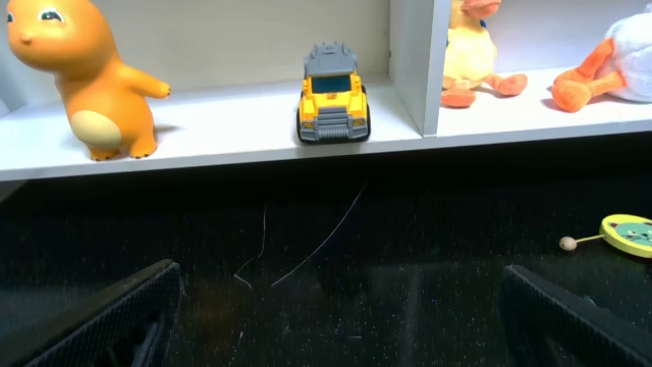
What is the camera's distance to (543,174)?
40.7 centimetres

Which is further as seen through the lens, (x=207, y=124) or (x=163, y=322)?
(x=207, y=124)

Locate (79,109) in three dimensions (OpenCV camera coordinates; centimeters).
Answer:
(-20.4, -6.4, 28.0)

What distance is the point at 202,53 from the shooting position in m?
0.45

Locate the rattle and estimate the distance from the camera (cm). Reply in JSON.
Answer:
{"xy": [627, 234], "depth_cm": 29.8}

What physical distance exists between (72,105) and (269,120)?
174 mm

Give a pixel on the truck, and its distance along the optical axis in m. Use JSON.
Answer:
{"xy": [333, 94], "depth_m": 0.293}

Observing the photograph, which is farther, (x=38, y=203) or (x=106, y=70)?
(x=38, y=203)

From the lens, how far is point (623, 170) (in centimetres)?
40.2

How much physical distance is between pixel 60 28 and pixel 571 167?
0.55 meters

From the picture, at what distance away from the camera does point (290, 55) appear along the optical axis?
1.471 ft

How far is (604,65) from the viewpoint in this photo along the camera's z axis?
301 mm

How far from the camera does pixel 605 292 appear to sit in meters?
0.26

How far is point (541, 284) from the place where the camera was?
0.08m

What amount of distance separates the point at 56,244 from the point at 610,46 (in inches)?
23.32

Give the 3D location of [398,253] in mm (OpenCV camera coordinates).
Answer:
(76, 66, 315)

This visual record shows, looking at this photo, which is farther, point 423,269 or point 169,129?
point 169,129

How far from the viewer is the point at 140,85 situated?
0.30m

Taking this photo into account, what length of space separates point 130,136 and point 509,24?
455 mm
